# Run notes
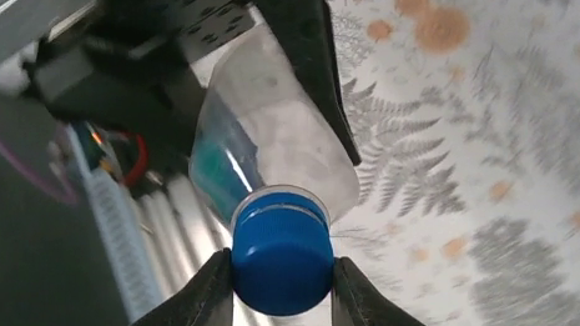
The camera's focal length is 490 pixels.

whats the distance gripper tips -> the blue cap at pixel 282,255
Looks like 1.6 centimeters.
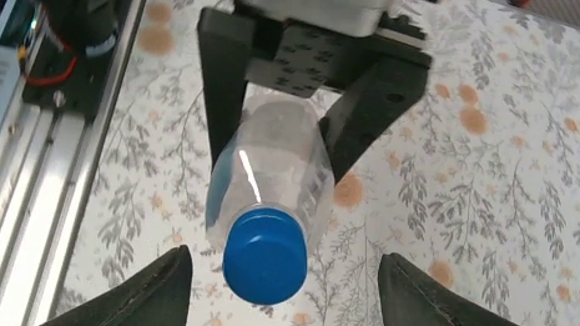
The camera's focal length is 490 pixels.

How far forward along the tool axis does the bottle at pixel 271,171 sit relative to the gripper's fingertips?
Roughly 5.8 centimeters ahead of the tips.
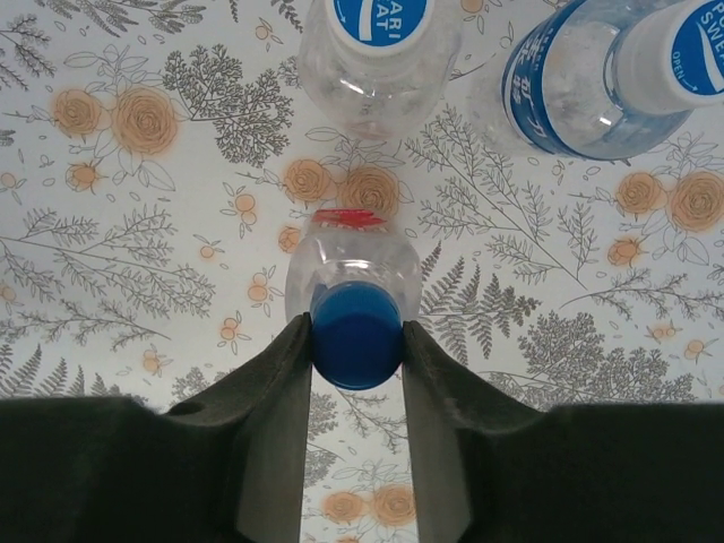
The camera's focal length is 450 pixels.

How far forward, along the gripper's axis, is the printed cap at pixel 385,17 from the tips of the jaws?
Around 7.2 centimeters to go.
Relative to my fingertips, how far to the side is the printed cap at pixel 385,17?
I'd say 0.8 centimeters to the right.
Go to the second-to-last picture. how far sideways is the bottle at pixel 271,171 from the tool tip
Just about 0.7 centimeters to the left.
